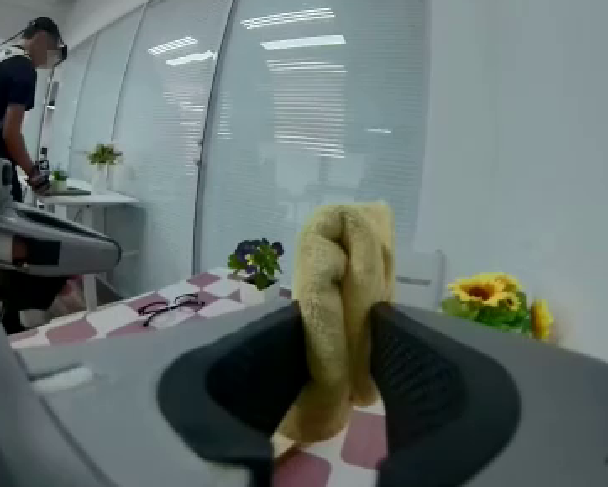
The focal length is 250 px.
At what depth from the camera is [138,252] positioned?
164.2cm

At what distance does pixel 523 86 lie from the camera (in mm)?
429

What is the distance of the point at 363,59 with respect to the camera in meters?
0.833

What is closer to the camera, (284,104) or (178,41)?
(284,104)

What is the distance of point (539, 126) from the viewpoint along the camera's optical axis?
0.377 m

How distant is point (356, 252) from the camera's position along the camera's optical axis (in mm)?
103

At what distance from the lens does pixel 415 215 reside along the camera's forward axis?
2.885 ft

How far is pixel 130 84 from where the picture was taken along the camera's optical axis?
150.4cm

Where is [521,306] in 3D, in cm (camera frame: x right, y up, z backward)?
(33.8, -12.2, -32.7)

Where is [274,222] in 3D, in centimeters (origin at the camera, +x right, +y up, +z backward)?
(-13.1, 9.0, -113.4)

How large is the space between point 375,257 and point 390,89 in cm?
97.8

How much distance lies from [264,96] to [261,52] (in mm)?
251

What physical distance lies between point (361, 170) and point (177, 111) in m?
1.160

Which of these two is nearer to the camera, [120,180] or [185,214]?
[185,214]

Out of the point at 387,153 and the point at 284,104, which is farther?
the point at 284,104

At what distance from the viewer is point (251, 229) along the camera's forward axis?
1.195m

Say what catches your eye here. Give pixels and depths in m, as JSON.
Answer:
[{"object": "cloth", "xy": [341, 272], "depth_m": 0.105}]

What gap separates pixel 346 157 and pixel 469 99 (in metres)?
0.523
